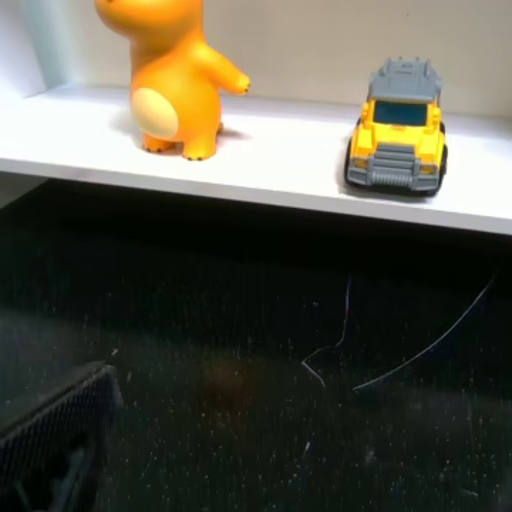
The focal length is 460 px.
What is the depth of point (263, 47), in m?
0.445
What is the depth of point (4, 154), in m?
0.356
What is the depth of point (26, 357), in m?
0.305
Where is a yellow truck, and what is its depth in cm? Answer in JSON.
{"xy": [400, 128], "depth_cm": 26.8}
